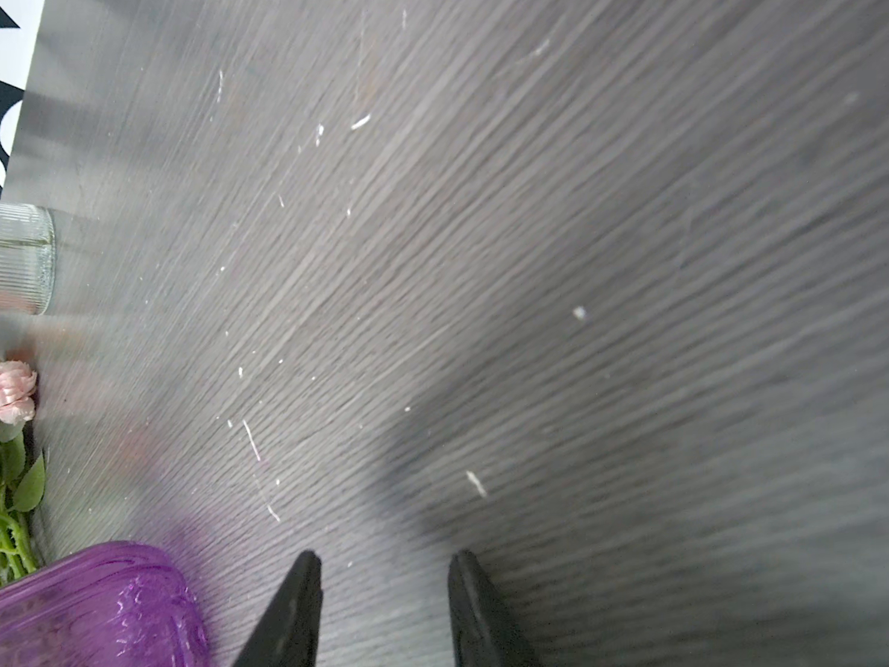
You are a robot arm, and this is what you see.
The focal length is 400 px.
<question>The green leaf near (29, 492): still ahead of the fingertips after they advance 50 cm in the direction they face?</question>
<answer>No</answer>
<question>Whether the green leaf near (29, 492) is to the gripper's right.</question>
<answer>No</answer>
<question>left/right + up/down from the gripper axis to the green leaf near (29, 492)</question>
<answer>Left: 31.4 cm, then down: 18.3 cm</answer>
